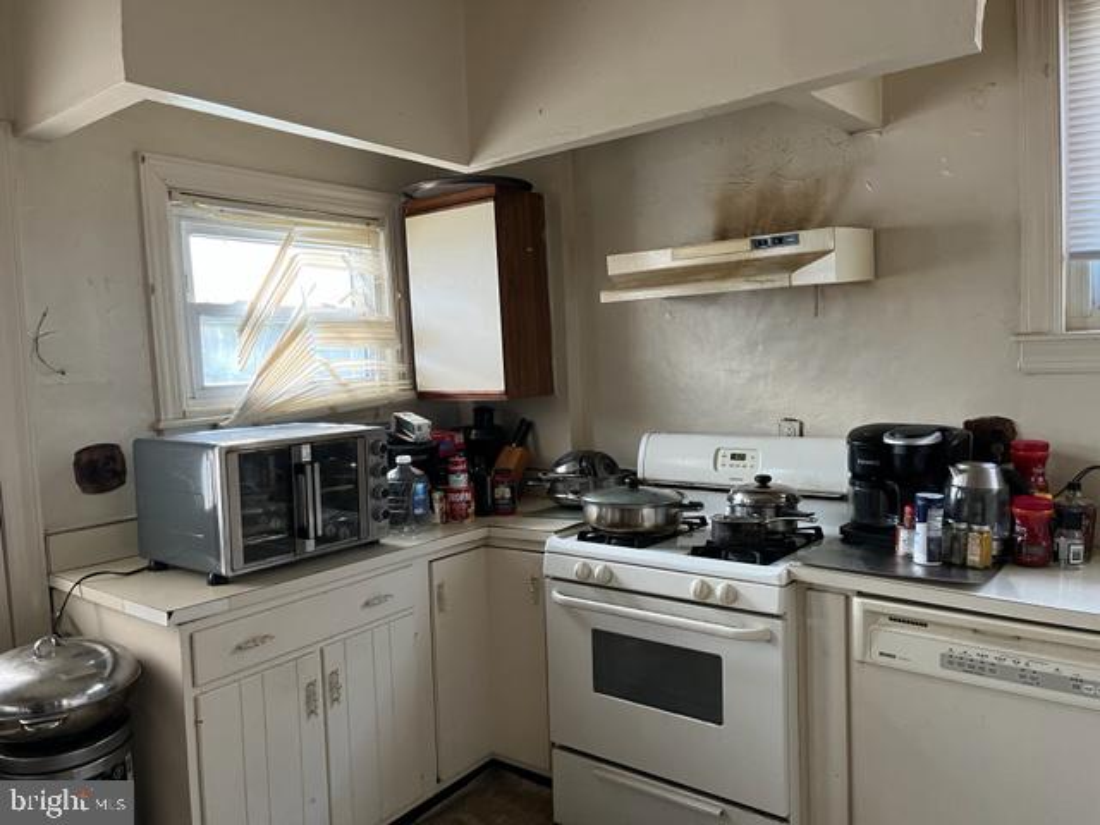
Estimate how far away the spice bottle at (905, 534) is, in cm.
211.9
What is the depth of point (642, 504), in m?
2.426
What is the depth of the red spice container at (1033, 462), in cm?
218.8
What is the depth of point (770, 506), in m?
2.307
